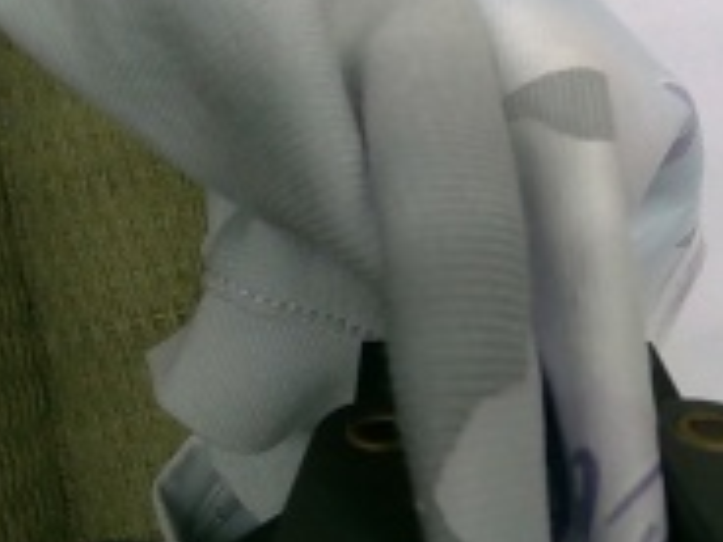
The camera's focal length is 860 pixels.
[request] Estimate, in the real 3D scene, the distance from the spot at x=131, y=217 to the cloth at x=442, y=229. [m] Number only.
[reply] 0.403
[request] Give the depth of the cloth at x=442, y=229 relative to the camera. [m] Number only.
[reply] 0.067
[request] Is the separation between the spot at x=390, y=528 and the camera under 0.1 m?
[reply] Yes.
